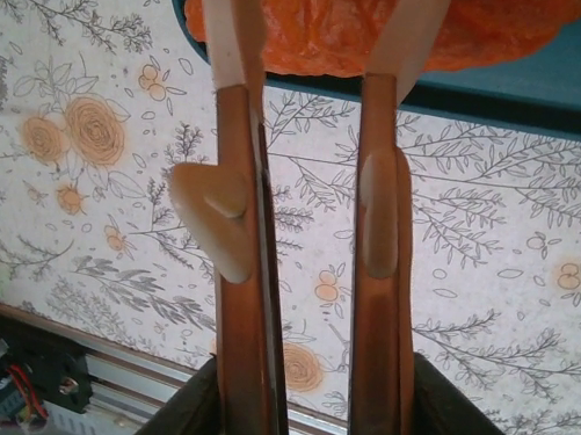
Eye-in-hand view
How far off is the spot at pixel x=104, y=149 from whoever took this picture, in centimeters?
25.7 centimeters or so.

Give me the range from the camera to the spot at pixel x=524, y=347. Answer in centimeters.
About 21.7 centimeters.

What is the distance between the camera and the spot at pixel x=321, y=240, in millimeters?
Roughly 232 millimeters from the viewpoint.

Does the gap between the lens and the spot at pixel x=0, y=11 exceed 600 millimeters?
No

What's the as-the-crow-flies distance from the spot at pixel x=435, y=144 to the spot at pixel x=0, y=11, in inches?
Estimated: 9.2 inches.

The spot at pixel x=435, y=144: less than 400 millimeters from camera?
Yes

